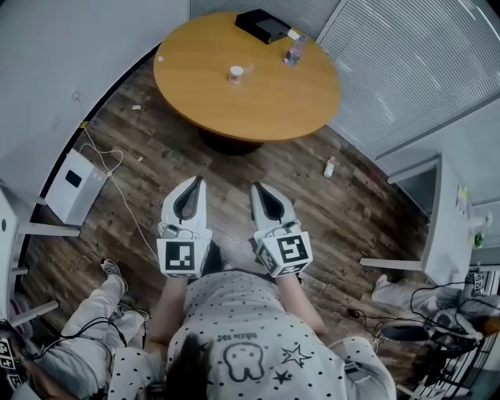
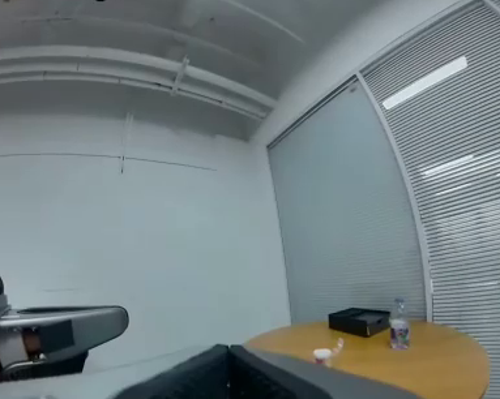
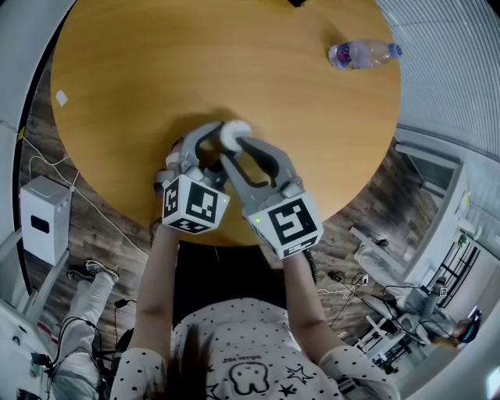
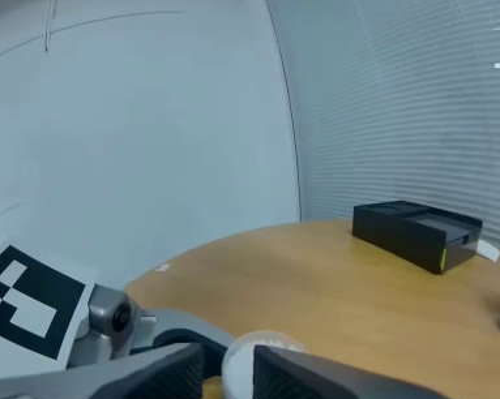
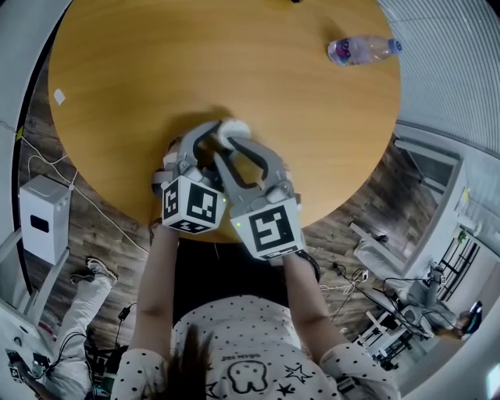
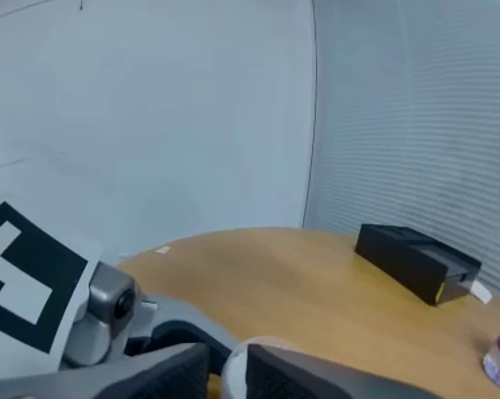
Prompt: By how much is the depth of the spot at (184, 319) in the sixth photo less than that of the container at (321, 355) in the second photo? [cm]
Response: 34

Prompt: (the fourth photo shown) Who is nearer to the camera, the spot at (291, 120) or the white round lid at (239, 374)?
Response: white round lid at (239, 374)

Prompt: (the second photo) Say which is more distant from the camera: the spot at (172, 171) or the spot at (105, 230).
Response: spot at (172, 171)

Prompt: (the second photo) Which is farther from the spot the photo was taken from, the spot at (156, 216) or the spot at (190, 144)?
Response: spot at (190, 144)

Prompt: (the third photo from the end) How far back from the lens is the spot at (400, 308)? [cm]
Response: 21

